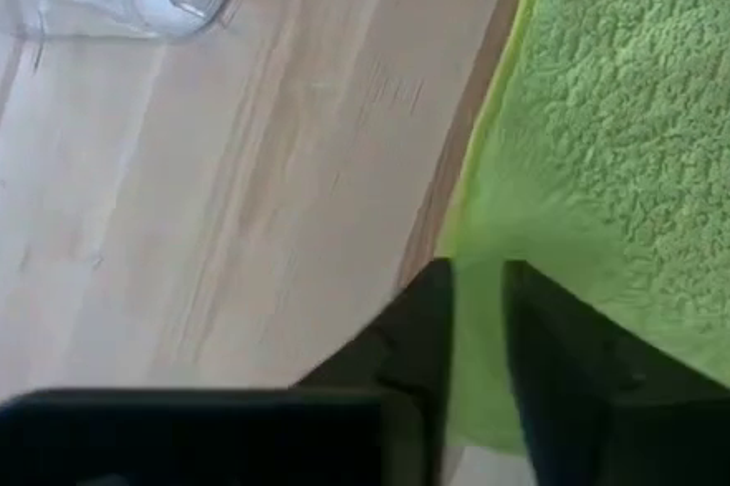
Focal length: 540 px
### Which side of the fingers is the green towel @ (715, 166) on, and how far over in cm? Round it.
I'd say 6 centimetres to the right.

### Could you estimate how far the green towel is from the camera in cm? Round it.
I'd estimate 13 centimetres.

